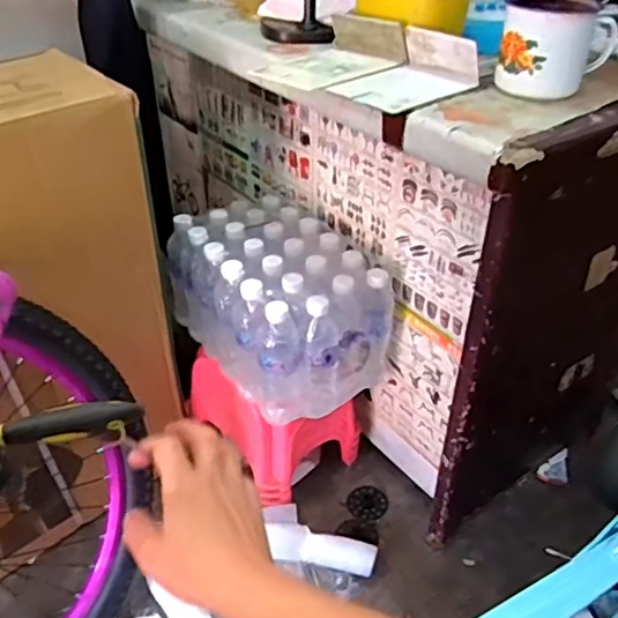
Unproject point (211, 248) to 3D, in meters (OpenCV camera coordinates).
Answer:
(-0.154, -0.095, 1.029)

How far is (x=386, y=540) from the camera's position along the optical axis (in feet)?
3.80

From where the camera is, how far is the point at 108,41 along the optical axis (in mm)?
1052

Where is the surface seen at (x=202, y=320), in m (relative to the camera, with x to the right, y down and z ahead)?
(-0.179, 0.020, 1.089)

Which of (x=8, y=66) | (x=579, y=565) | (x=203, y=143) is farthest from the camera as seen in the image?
(x=203, y=143)

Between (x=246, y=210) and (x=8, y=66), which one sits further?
(x=246, y=210)

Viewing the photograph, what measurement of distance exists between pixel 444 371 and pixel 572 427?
0.41 meters

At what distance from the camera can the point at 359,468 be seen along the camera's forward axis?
128.9cm

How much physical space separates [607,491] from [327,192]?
0.74 meters

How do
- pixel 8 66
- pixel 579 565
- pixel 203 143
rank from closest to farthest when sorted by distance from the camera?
pixel 579 565 → pixel 8 66 → pixel 203 143

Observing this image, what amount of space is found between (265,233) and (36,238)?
0.37 metres

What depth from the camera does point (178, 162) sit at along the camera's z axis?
156.4 centimetres

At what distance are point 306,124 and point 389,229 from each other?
0.785 ft

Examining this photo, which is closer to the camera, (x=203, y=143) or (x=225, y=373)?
(x=225, y=373)

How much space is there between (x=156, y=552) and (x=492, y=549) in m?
0.88

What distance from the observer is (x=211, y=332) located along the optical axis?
106.2cm

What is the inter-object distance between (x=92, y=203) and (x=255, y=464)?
1.680 ft

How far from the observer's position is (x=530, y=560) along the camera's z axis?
1.10 m

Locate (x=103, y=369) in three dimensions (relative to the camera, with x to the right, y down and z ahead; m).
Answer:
(-0.280, 0.082, 0.878)

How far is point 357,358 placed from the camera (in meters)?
1.04

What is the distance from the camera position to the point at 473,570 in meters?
1.11

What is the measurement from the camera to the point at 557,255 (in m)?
1.06
